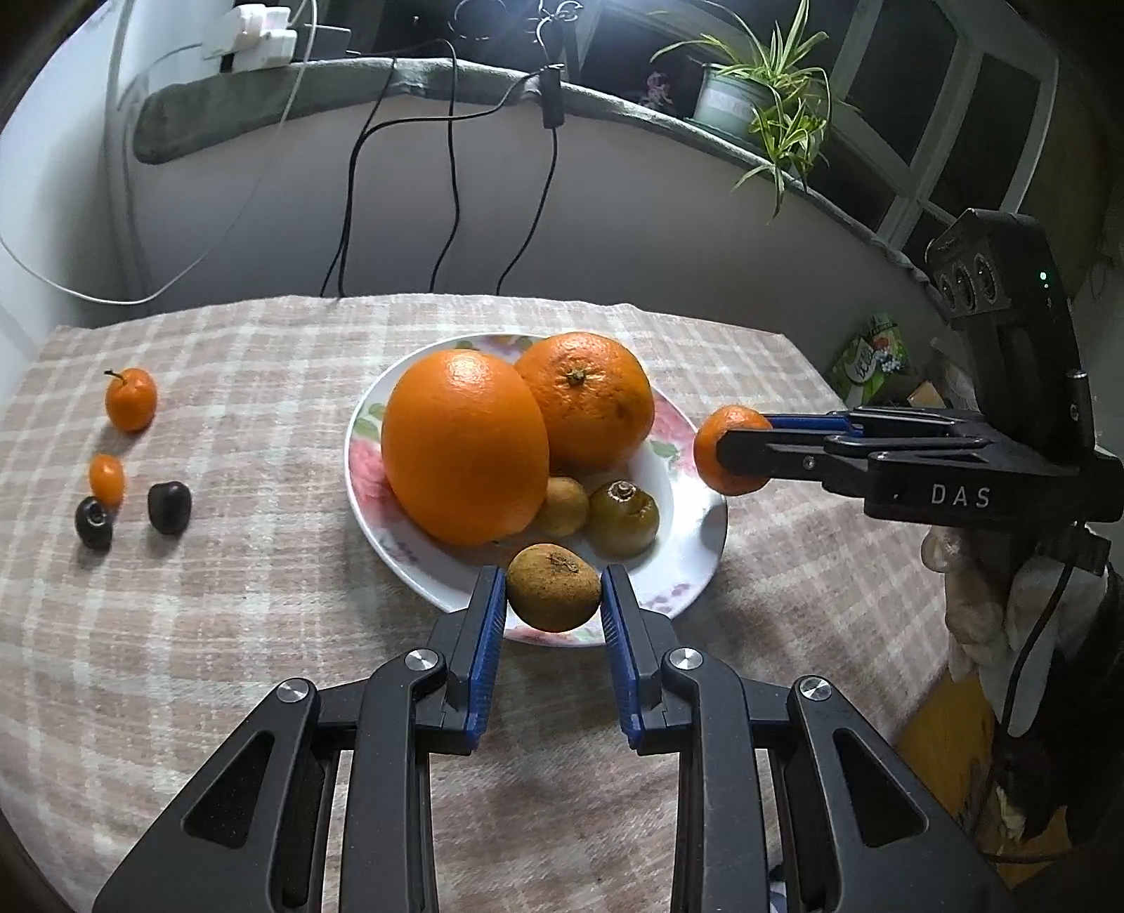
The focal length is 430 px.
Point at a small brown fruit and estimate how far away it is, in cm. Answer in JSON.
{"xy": [552, 588], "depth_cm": 11.0}
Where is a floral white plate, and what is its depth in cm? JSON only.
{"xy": [673, 572], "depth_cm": 17.4}
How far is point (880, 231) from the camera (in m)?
1.387
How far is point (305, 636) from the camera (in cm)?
13.7
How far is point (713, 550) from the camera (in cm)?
17.7
